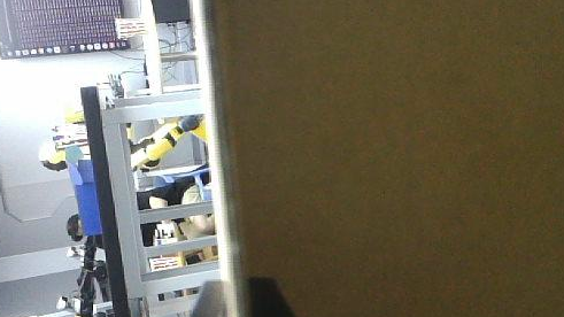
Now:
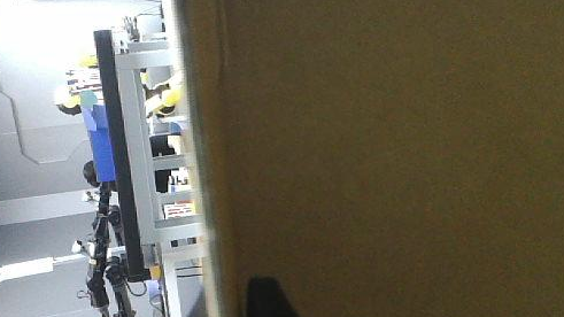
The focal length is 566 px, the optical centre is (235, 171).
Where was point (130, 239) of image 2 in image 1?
[117, 293]
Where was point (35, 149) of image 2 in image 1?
[18, 206]
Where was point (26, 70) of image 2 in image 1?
[11, 128]
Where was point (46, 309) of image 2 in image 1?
out of view
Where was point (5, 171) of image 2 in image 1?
out of view
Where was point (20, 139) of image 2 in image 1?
[3, 196]
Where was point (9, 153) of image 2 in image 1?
out of view
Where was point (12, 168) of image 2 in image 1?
out of view
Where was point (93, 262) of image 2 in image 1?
out of view
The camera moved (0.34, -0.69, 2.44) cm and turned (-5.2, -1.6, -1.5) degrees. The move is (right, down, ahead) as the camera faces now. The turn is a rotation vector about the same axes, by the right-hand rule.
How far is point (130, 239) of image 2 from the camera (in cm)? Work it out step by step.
Same point in image 1: (117, 293)
Lens distortion: small
Corrected for the turn = (117, 293) rotated by (5.2, 1.6, 1.5) degrees = (133, 237)
Shift in x = 133 − 130 = 3 px, too small to triangulate
Estimated depth ≈ 211.9 cm
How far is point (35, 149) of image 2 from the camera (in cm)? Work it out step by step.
Same point in image 1: (18, 206)
Lens distortion: small
Corrected for the turn = (18, 206) rotated by (5.2, 1.6, 1.5) degrees = (36, 149)
Shift in x = 36 − 35 = 1 px, too small to triangulate
Estimated depth ≈ 505.9 cm
